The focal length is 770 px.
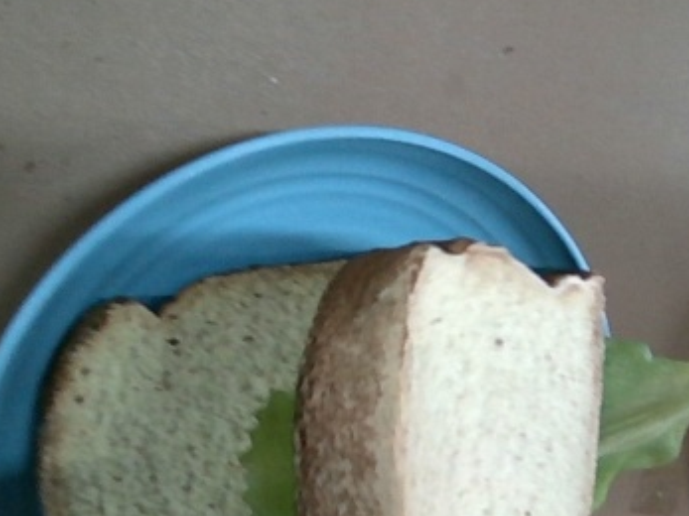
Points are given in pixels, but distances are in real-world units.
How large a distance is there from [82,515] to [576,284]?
0.141m

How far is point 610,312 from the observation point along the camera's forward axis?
0.947ft

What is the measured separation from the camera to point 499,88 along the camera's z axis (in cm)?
25.1

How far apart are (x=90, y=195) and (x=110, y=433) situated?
2.46 inches

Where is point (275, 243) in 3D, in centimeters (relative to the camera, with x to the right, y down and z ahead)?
(-1.9, -0.4, 22.5)

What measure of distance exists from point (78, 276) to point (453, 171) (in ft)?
0.345

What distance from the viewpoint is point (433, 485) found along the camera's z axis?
0.437ft

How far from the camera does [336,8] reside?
0.226 metres

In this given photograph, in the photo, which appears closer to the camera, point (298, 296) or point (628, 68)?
point (298, 296)

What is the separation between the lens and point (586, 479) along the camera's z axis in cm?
17.3

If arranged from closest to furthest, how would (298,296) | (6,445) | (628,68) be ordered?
1. (6,445)
2. (298,296)
3. (628,68)

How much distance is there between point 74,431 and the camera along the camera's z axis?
0.202m

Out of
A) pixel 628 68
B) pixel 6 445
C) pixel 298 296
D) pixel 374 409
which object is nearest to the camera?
pixel 374 409

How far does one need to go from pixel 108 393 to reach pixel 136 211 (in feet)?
0.165

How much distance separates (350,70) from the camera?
231 millimetres

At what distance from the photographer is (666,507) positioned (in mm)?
325

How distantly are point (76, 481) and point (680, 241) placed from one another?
23.2 centimetres

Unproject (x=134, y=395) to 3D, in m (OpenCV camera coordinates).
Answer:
(-0.055, 0.037, 0.209)

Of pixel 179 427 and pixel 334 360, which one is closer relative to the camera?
pixel 334 360

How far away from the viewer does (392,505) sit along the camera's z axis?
12.2cm

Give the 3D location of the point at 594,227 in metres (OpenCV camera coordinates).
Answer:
(0.093, -0.011, 0.277)

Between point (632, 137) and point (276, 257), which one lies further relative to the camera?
point (632, 137)

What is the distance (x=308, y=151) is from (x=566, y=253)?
91 millimetres
